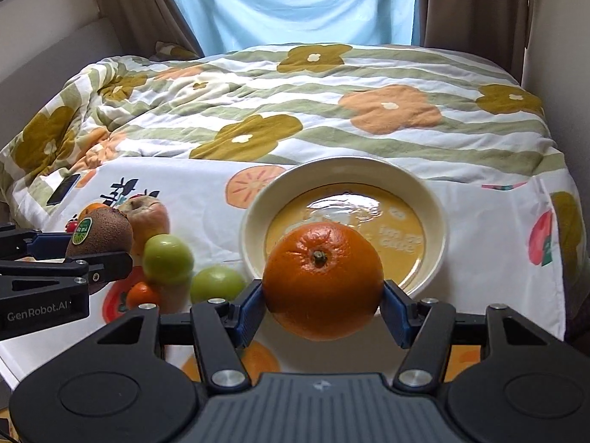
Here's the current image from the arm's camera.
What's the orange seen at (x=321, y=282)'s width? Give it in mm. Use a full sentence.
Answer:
A gripper closing on the orange seen at (x=321, y=282) needs an opening of about 48 millimeters.
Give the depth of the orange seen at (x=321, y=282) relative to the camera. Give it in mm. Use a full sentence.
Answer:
The orange seen at (x=321, y=282) is at a depth of 114 millimeters.
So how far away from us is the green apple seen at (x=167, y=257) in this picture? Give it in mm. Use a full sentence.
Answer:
Looking through the camera, the green apple seen at (x=167, y=257) is about 276 millimeters away.
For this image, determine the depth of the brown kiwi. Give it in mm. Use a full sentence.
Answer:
The brown kiwi is at a depth of 167 millimeters.
